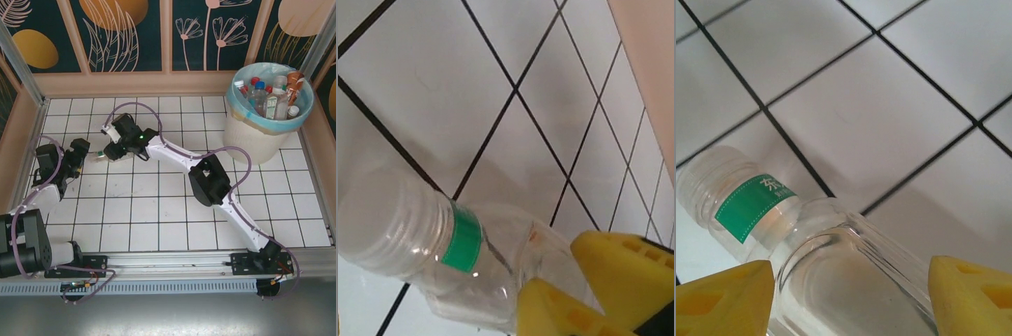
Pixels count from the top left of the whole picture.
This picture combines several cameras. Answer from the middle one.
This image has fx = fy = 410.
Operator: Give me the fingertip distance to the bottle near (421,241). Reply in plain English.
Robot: Looks like 7.5 centimeters.
